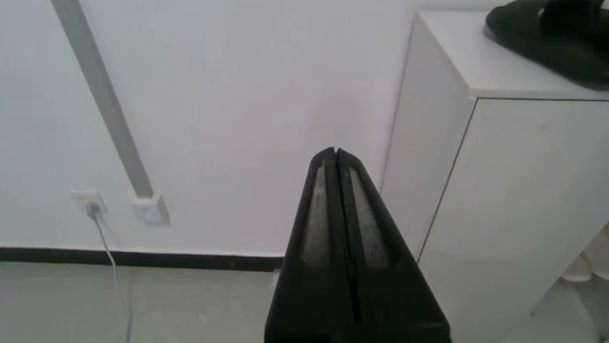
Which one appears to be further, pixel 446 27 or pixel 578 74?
pixel 446 27

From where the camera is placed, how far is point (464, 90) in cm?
37.0

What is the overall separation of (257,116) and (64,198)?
60.1 cm

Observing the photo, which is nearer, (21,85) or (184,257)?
(21,85)

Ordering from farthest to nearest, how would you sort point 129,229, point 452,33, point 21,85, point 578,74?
point 129,229
point 21,85
point 452,33
point 578,74

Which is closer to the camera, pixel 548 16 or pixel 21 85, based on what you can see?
pixel 548 16

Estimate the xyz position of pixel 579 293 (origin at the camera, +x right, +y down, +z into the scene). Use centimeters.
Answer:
(69.3, 30.8, 85.9)

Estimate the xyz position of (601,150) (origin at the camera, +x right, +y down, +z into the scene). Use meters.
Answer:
(0.342, -0.025, 0.395)

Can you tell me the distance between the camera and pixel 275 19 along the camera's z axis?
59.3 cm

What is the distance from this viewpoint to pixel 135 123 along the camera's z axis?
746 millimetres

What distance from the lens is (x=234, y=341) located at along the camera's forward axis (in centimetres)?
93.4

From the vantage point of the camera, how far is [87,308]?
3.293 ft

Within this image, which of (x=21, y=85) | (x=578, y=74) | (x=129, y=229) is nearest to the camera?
(x=578, y=74)

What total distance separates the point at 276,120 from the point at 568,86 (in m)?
0.496

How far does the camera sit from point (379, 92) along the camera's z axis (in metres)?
0.676

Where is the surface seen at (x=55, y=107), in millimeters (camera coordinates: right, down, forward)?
(-521, -134, 729)

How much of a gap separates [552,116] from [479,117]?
0.077 meters

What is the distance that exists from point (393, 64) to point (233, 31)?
29.2 centimetres

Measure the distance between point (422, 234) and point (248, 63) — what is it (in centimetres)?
42.6

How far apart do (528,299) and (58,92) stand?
997 millimetres

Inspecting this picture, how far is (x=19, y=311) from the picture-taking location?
100.3 cm

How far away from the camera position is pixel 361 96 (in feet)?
2.233

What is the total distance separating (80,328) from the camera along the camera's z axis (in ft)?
3.167
